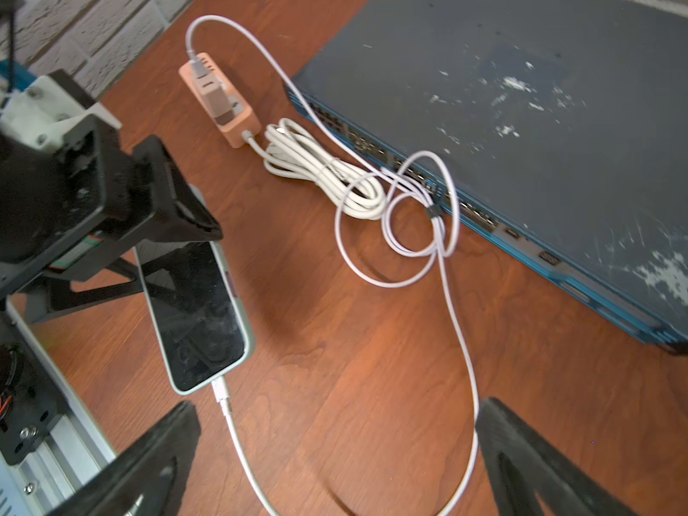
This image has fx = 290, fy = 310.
Input: How far is it from the spot at pixel (502, 419) over to the spot at pixel (23, 434)?
(a) 9.9 in (b) 5.5 in (c) 18.0 in
Output: (c) 18.0 in
Input: dist the spot at pixel (386, 369) to the spot at pixel (311, 248)?
(a) 7.9 in (b) 5.7 in
Output: (b) 5.7 in
Input: In this picture, how far from the camera is the spot at pixel (486, 311)?
(a) 11.2 in (b) 5.1 in
Output: (a) 11.2 in
Input: Is it the spot at pixel (228, 85) or the spot at pixel (605, 39) that's closer to the camera?
(a) the spot at pixel (605, 39) (b) the spot at pixel (228, 85)
Output: (a) the spot at pixel (605, 39)
Input: hey which is further back, the spot at pixel (502, 419) or the spot at pixel (23, 434)
(a) the spot at pixel (502, 419) (b) the spot at pixel (23, 434)
Output: (b) the spot at pixel (23, 434)
Input: What depth would a depth sensor at the camera report for the spot at pixel (386, 369)?
(a) 5.3 in (b) 11.1 in
Output: (b) 11.1 in
Input: does the camera sit more than 9 in from the spot at pixel (311, 248)
(a) Yes (b) No
Output: (a) Yes
